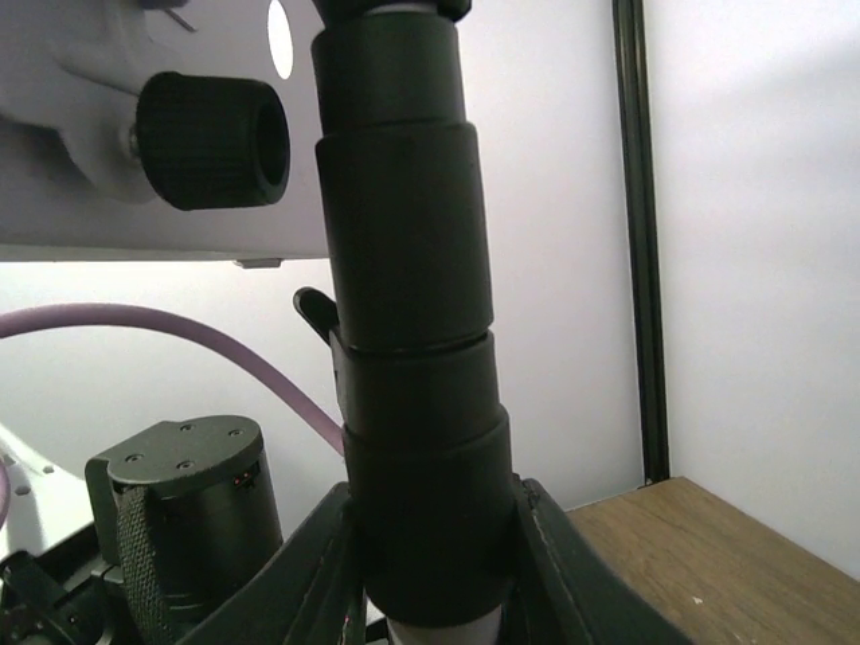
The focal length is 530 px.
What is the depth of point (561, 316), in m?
0.78
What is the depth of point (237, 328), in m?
0.66
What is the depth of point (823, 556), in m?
0.60
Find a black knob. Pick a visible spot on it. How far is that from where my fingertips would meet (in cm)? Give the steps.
Where the fingertips would meet: pixel (436, 511), depth ~ 9.5 cm
Black knob: pixel (212, 135), depth ~ 8.3 cm
Ahead = object depth - fingertip depth = 8.3 - 9.5 = -1.2 cm
Right of the fingertips ~ -3.6 cm
Down from the fingertips ~ -6.4 cm
Distance = sqrt(ahead**2 + right**2 + down**2) = sqrt((-1.2)**2 + (-3.6)**2 + (-6.4)**2) = 7.4 cm
